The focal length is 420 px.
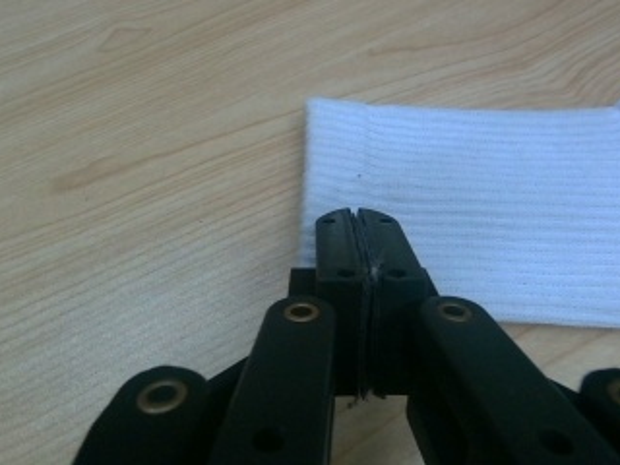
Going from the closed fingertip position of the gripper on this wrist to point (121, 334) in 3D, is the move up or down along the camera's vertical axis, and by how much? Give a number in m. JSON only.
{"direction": "down", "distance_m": 0.020}

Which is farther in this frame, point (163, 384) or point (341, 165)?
point (341, 165)

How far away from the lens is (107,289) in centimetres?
11.8

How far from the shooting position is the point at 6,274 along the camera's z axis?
12.1 cm

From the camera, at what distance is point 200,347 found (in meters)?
0.110

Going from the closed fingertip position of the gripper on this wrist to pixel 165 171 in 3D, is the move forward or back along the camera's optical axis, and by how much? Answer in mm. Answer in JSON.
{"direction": "forward", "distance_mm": 22}

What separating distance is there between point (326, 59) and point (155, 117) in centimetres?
6.5

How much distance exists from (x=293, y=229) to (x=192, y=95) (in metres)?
0.066

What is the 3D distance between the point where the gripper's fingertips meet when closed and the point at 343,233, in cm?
2.3

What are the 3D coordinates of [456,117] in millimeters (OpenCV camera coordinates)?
(49, -38, 139)

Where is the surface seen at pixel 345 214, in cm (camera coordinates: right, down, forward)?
(0.9, -0.4, 10.0)

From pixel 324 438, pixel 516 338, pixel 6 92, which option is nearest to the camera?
pixel 324 438

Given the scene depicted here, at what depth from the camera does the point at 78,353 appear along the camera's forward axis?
110 mm

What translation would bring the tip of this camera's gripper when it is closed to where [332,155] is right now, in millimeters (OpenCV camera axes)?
(-4, -29, 7)

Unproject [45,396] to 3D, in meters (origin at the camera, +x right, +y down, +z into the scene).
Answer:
(-0.067, 0.041, 0.106)

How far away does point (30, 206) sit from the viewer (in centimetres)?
13.1

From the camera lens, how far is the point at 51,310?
116 millimetres

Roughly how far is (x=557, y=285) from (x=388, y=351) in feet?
0.209

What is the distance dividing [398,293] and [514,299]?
53mm

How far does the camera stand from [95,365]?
0.109 metres

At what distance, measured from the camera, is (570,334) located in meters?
0.107

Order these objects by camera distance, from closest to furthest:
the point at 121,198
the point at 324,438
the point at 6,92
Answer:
the point at 324,438, the point at 121,198, the point at 6,92

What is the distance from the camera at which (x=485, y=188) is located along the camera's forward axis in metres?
0.126

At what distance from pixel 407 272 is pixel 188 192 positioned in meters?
0.079

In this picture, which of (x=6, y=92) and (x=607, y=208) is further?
(x=6, y=92)

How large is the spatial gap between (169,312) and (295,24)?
0.391ft

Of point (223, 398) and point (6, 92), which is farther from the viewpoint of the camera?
point (6, 92)
